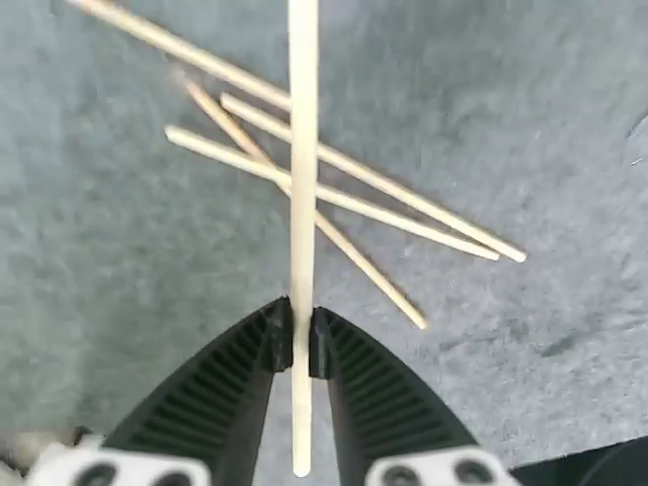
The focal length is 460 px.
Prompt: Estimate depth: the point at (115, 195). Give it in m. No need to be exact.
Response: The point at (115, 195) sits about 0.23 m away.

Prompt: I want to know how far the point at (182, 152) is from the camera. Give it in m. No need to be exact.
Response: Somewhere near 0.23 m.

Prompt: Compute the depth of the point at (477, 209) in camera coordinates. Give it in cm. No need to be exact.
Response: The camera is 27 cm from the point at (477, 209).

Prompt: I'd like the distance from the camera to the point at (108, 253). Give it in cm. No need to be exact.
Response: The camera is 24 cm from the point at (108, 253).

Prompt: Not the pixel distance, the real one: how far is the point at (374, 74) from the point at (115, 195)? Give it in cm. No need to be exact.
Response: Roughly 15 cm in a straight line.

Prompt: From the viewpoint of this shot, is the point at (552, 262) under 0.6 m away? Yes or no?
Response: yes

